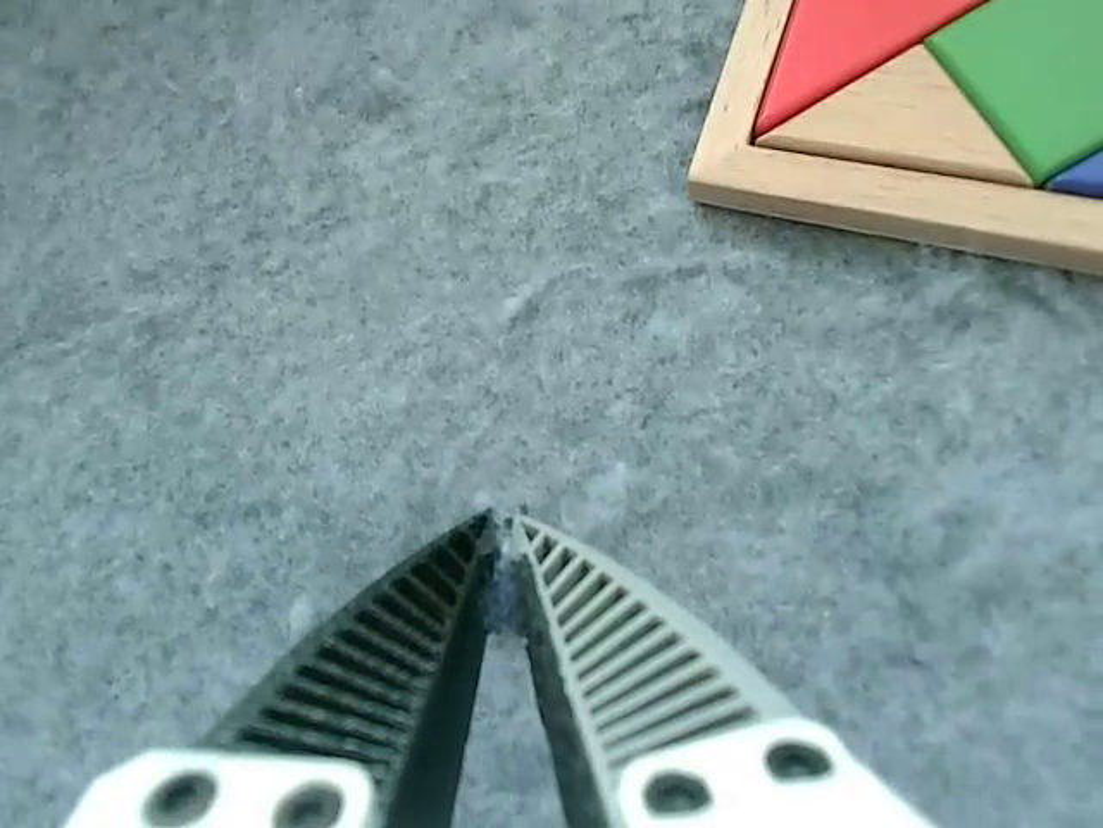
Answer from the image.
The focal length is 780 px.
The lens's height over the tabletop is 15.0cm.
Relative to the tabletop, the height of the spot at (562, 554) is 3.4cm.
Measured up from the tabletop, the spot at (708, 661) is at 5.3cm.
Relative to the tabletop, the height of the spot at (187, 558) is 0.0cm.
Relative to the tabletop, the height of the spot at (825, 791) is 6.9cm.
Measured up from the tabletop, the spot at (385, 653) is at 5.8cm.
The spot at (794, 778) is 6.6cm above the tabletop.
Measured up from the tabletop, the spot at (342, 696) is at 6.5cm.
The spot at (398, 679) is 6.0cm above the tabletop.
